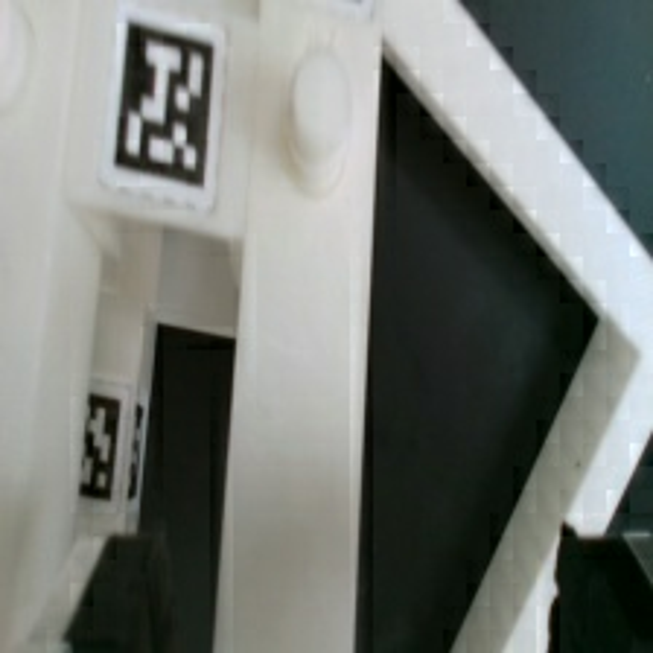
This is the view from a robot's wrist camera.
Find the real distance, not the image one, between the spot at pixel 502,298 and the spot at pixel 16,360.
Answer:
approx. 197 mm
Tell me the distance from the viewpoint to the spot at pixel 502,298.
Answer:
approx. 225 mm
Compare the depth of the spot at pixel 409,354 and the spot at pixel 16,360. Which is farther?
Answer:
the spot at pixel 409,354
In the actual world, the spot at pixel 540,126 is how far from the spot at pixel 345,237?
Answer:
approx. 111 mm
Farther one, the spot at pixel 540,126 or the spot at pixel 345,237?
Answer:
the spot at pixel 540,126
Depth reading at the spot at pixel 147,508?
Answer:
approx. 226 mm
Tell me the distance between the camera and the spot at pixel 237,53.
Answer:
approx. 113 mm
